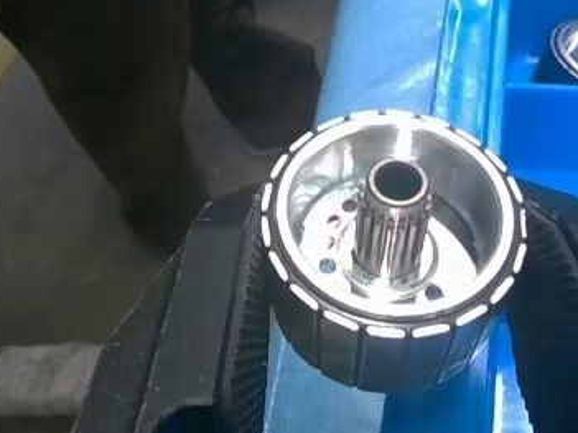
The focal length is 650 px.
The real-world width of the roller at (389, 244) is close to 3 cm.
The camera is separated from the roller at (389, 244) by 8 cm.
